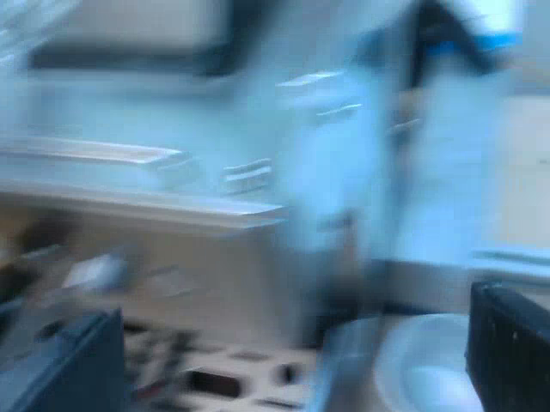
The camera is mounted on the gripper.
**Looking at this photo, what's the depth of the white mug @ column 425, row 373?**
About 0.417 m.

**Check whether the distance from the camera to pixel column 395, row 384 exceeds 0.3 m. Yes or no?**
Yes.

**Work out which of pixel column 534, row 385 and pixel column 334, row 315 is closer to the camera.**
Pixel column 534, row 385.

**Depth estimate for pixel column 349, row 271, please.**
About 0.398 m.

**Report the point-to-point distance between pixel column 534, row 385 and pixel column 334, row 243.**
About 0.300 m.

**Which is closer to the camera if you compare pixel column 334, row 243 and pixel column 495, row 384?**
Pixel column 495, row 384.

**Estimate depth: pixel column 457, row 258.**
About 0.423 m.

